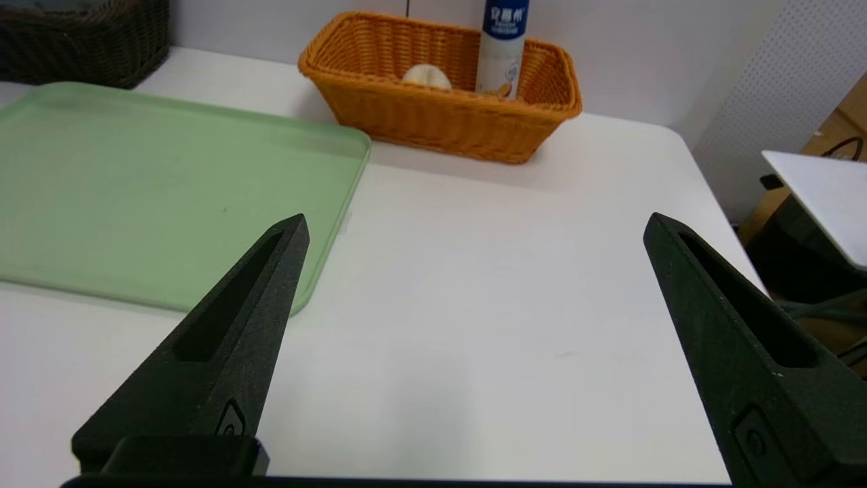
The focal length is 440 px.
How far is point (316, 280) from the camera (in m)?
0.353
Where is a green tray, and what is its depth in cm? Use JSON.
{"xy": [149, 180], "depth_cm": 41.2}
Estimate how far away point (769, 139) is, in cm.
143.4
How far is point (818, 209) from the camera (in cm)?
97.5
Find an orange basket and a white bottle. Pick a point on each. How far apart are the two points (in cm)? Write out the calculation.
Orange basket: at (368, 46), depth ≈ 56.9 cm
White bottle: at (504, 28), depth ≈ 46.2 cm
Gap across the image ≈ 16.2 cm
Depth gap = 56.9 - 46.2 = 10.7 cm
Straight-line distance = √(gap across the image² + depth gap²) = √(16.2² + 10.7²) = 19.4 cm
